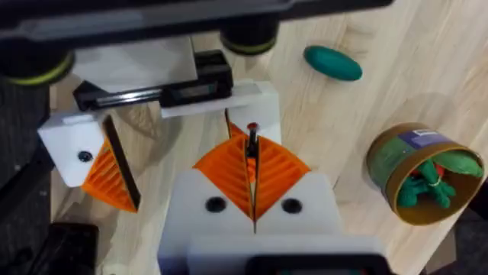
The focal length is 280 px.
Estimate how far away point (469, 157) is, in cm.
39.8
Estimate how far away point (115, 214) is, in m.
0.449
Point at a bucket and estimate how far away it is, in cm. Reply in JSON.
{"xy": [423, 172], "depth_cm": 41.4}
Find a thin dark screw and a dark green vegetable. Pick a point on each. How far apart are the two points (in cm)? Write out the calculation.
Thin dark screw: pixel (252, 149), depth ~ 18.8 cm
Dark green vegetable: pixel (333, 63), depth ~ 37.2 cm
Gap across the image ~ 15.3 cm
Depth gap = 37.2 - 18.8 = 18.4 cm
Distance = sqrt(gap across the image**2 + depth gap**2) = sqrt(15.3**2 + 18.4**2) = 23.9 cm
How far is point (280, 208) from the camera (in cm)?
14.0
